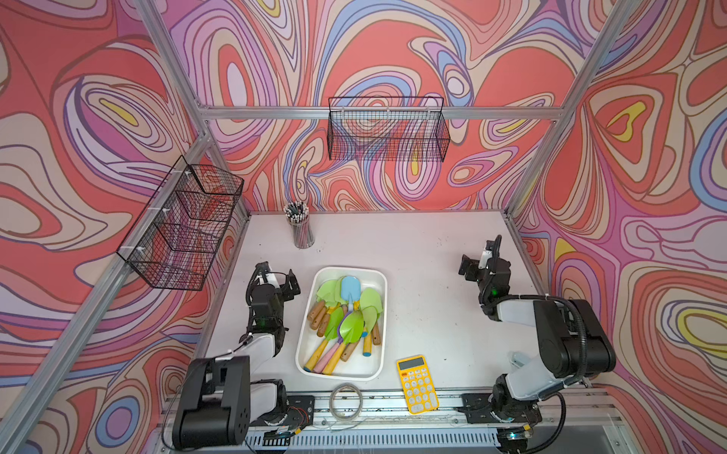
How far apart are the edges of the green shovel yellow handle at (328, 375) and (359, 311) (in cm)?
19.7
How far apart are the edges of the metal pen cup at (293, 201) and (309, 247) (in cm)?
19.5
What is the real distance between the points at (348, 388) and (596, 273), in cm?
78.1
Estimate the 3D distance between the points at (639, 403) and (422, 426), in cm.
53.6
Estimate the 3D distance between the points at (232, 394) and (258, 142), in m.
0.85
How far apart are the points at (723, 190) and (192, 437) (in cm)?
100.1
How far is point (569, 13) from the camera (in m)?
0.73
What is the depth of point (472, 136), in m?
1.00
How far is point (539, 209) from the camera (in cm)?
107.2
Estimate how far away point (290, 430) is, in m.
0.71
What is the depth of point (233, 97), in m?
0.89
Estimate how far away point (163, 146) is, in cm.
76.8
